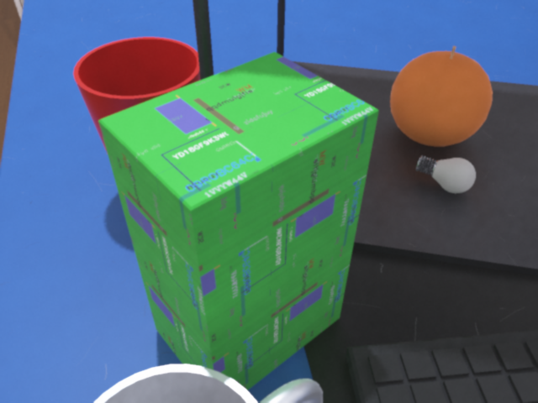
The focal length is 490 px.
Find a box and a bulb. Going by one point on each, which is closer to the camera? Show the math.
Box: at (243, 210), depth ~ 18.6 cm
Bulb: at (449, 173), depth ~ 38.4 cm
Compare the depths: 18.6 < 38.4
Closer to the camera: box
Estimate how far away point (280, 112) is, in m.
0.208
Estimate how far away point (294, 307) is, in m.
0.265
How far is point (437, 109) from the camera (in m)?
0.395
